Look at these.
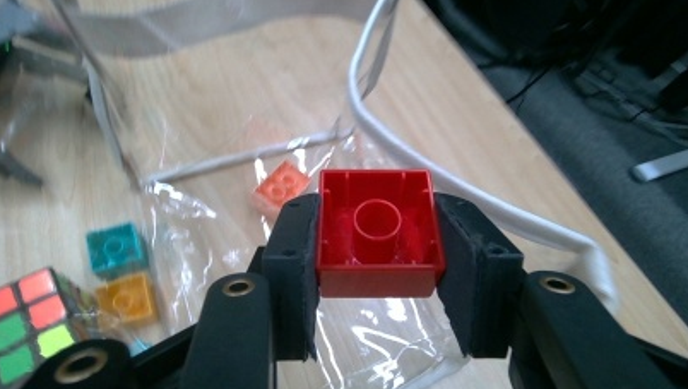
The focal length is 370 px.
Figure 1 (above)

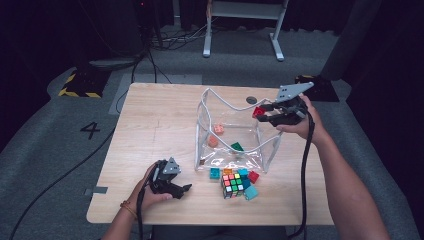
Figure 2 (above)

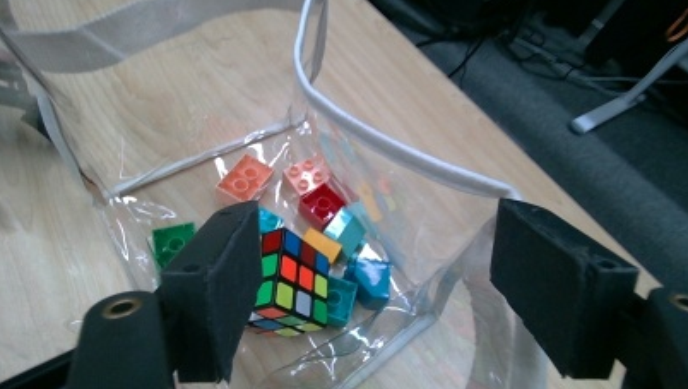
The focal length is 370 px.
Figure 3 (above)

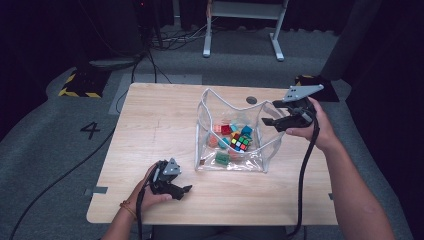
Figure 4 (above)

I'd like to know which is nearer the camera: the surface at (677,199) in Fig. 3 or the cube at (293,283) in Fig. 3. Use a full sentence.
Looking at the surface at (677,199) in Fig. 3 and the cube at (293,283) in Fig. 3, the camera sits closer to the cube at (293,283) in Fig. 3.

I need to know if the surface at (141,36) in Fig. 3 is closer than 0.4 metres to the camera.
Yes

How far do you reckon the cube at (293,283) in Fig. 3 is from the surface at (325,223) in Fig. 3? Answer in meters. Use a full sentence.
From the cube at (293,283) in Fig. 3 to the surface at (325,223) in Fig. 3 it is 0.088 metres.

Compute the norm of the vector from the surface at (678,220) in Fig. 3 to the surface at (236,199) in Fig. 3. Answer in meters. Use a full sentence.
The distance separating the surface at (678,220) in Fig. 3 and the surface at (236,199) in Fig. 3 is roughly 1.657 metres.

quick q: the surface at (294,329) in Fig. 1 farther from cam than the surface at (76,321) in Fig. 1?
No

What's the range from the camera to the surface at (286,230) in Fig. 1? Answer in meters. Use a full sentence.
The estimated depth of the surface at (286,230) in Fig. 1 from the camera is 0.082 metres.

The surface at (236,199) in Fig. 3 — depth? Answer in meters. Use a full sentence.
The distance from the camera to the surface at (236,199) in Fig. 3 is 0.314 metres.

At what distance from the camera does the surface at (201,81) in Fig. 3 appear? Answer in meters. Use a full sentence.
The surface at (201,81) in Fig. 3 is at a depth of 0.411 metres.

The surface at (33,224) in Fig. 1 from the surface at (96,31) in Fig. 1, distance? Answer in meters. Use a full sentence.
Measured point to point, the surface at (33,224) in Fig. 1 and the surface at (96,31) in Fig. 1 are 0.196 metres apart.

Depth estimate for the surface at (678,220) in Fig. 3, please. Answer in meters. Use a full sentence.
The camera is separated from the surface at (678,220) in Fig. 3 by 1.334 metres.

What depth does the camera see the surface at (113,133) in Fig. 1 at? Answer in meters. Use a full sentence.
From the lens, the surface at (113,133) in Fig. 1 is about 0.245 metres away.

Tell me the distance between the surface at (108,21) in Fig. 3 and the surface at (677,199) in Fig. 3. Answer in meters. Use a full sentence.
In the real scene, the surface at (108,21) in Fig. 3 and the surface at (677,199) in Fig. 3 are separated by 1.828 metres, point to point.

